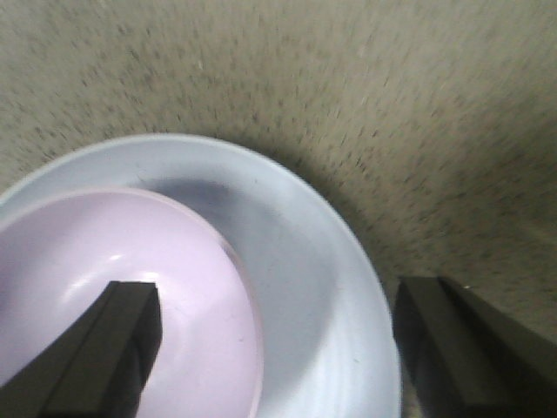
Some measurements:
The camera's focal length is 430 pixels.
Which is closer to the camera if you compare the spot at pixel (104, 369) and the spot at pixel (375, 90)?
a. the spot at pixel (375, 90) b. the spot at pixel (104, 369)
b
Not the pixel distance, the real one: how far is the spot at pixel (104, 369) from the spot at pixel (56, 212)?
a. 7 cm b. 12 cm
b
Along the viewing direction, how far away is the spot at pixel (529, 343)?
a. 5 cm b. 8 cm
b
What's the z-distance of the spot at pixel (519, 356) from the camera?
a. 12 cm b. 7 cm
b
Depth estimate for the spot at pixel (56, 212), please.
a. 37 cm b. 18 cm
b
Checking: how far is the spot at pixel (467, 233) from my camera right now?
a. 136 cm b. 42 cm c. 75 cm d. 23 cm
d
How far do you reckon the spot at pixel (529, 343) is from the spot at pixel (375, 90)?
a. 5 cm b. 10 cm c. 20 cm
c
